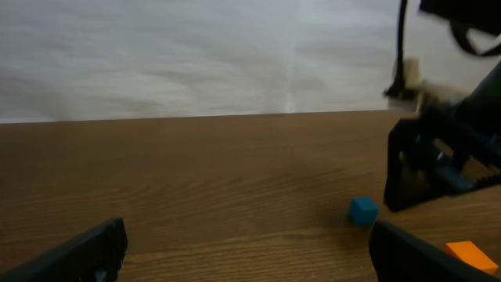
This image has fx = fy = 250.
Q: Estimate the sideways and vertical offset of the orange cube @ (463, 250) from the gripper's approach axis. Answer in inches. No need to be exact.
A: It's 8 inches right and 5 inches down in the gripper's frame.
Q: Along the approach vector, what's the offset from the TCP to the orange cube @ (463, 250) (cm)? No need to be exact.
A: Approximately 10 centimeters.
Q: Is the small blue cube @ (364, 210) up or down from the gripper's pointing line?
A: It's down in the gripper's frame.
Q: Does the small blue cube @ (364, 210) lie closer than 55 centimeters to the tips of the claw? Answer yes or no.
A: Yes
